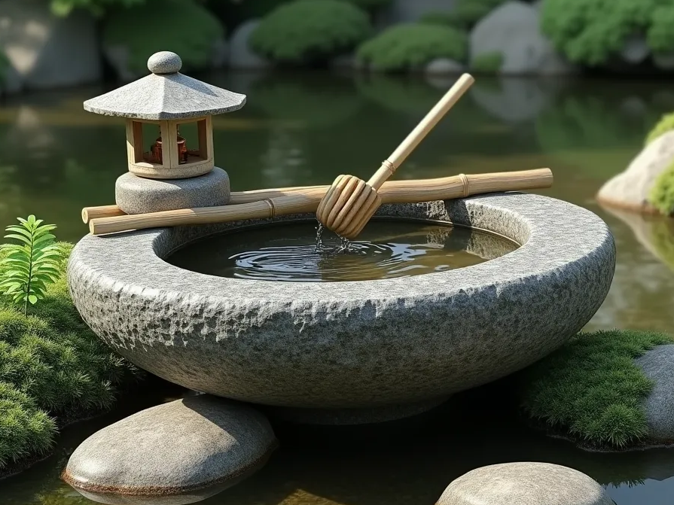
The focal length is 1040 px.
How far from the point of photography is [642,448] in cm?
492

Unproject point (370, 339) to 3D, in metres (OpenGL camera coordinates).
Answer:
(0.14, -0.36, -4.29)

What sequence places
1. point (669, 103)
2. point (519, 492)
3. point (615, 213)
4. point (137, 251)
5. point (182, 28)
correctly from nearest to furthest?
point (519, 492) < point (137, 251) < point (615, 213) < point (669, 103) < point (182, 28)

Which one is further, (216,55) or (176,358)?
(216,55)

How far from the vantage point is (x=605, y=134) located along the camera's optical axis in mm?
13691

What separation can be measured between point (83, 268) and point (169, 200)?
2.31 feet

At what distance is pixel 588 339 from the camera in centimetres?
548

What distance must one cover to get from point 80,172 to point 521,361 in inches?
316

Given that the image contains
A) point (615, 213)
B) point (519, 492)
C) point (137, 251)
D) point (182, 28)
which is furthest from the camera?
point (182, 28)

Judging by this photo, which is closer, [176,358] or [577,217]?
[176,358]

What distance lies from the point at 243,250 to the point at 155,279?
3.85 ft

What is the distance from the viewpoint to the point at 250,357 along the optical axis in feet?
14.4

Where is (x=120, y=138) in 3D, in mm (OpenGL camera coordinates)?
(-2902, 1527, -14013)

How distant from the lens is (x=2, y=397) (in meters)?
4.90

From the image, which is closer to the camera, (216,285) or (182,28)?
(216,285)

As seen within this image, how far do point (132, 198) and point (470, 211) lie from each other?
189 centimetres

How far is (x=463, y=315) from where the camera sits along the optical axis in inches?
172

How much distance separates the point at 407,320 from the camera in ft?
14.1

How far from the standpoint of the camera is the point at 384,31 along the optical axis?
2216 cm

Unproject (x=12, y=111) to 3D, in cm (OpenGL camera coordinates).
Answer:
(-507, 221, -1632)

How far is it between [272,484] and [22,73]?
1562 cm

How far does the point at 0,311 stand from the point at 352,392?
80.6 inches

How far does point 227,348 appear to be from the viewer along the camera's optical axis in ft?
14.4
